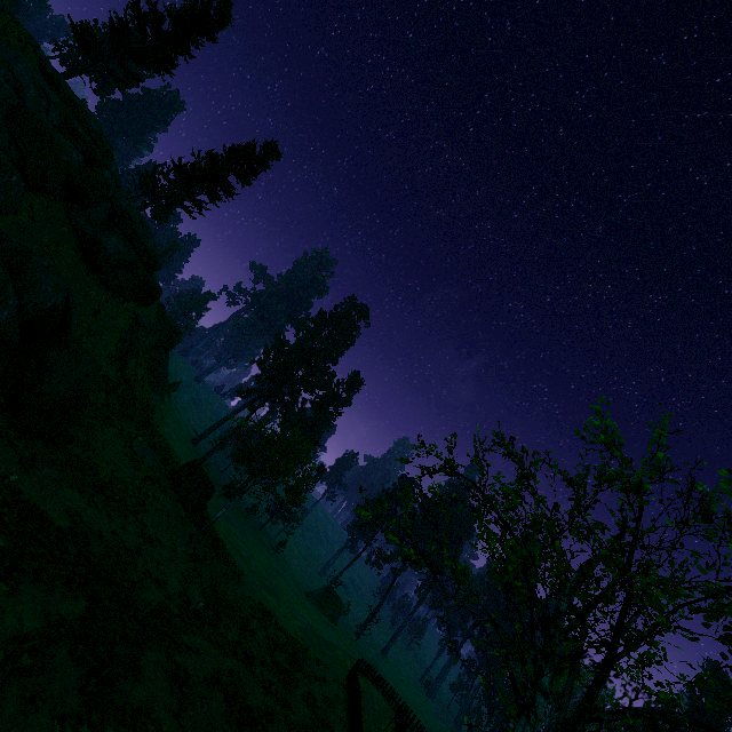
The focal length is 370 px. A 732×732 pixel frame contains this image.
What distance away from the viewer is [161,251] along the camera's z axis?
3081 inches

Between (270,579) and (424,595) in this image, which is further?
(424,595)

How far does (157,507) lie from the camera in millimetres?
21984

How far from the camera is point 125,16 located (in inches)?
1101

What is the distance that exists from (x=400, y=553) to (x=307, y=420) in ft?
109

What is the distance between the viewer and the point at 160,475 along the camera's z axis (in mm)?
24531

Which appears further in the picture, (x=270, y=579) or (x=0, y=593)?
(x=270, y=579)

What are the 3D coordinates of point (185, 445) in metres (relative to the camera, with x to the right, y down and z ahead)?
(-26.64, 11.76, 54.12)

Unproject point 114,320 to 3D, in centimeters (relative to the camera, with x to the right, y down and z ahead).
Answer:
(-1813, -326, 2644)

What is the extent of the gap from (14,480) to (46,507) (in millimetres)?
1435

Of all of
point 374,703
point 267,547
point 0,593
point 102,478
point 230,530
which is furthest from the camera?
point 267,547

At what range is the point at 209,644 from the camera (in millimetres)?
16438

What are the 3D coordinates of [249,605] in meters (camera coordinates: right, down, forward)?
(-8.08, 16.68, 25.48)

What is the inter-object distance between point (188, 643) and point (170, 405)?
55959 millimetres

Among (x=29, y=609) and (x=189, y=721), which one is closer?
(x=29, y=609)

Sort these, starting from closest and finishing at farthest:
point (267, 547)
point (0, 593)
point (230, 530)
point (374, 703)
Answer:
1. point (0, 593)
2. point (374, 703)
3. point (230, 530)
4. point (267, 547)

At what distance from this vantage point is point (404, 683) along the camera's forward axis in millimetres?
69812

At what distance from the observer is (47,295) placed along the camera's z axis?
15.2 meters

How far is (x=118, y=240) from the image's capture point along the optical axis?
955 inches

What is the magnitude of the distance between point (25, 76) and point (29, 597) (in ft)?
82.9

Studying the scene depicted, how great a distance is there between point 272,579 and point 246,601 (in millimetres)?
21584

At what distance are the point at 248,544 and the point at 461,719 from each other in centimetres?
6338

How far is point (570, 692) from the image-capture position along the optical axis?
36.1 feet
